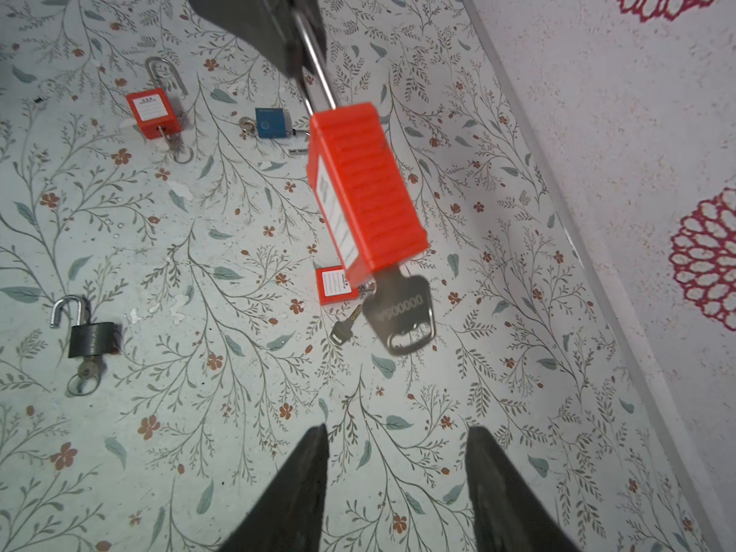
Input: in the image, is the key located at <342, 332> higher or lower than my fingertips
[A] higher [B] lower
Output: A
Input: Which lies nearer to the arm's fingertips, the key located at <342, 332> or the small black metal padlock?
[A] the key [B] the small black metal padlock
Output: A
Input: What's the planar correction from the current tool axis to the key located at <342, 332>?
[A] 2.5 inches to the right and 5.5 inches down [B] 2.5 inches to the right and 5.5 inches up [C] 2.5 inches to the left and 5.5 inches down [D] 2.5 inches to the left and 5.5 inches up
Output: C
